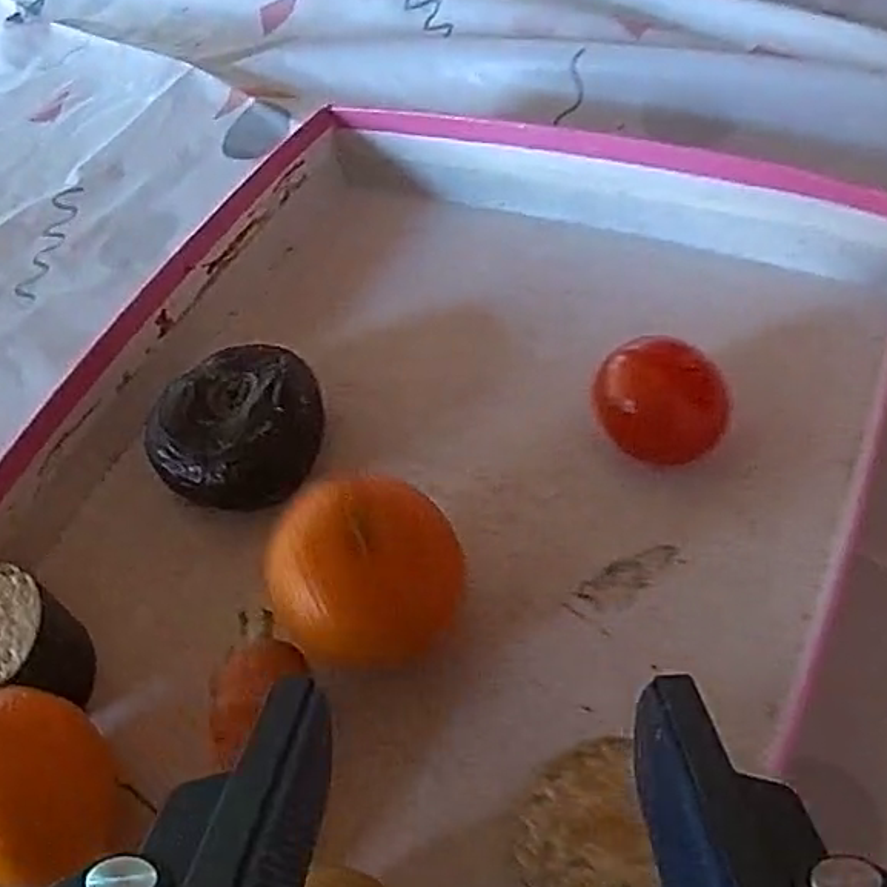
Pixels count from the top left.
Which is horizontally closer to the right edge of the image, the orange at (365, 571) or the red tomato at (660, 401)?

the red tomato

Ranking the objects by how close they appear to the image's bottom edge, closest first, does the orange at (365, 571) rank above the dark round fruit at (234, 425)?

yes

To move the dark round fruit at (234, 425) to the centre of the picture, should it be slid left or right?

right

Which is horizontally closer to the image's right edge, the red tomato at (660, 401) or the orange at (365, 571)?

the red tomato

